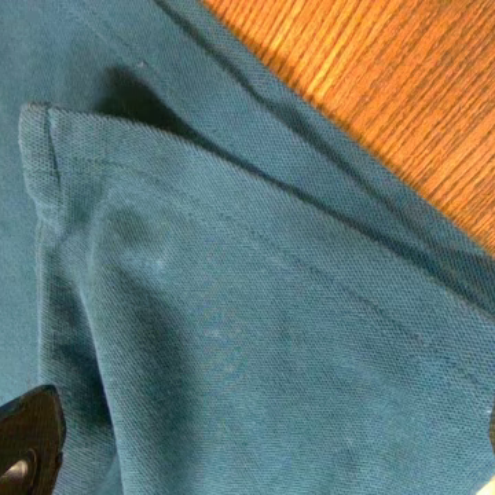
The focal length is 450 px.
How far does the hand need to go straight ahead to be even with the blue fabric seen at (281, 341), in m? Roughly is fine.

0.05 meters from the fingertips.

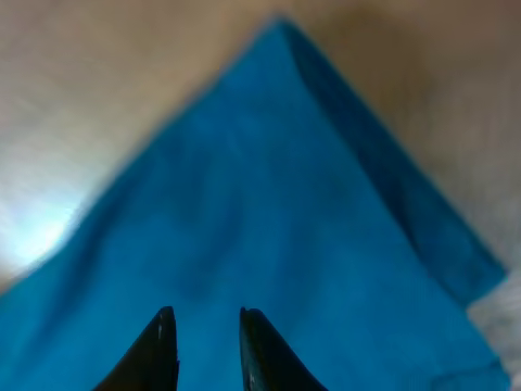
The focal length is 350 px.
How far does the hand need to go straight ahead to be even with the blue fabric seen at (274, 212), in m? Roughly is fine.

0.07 meters from the fingertips.

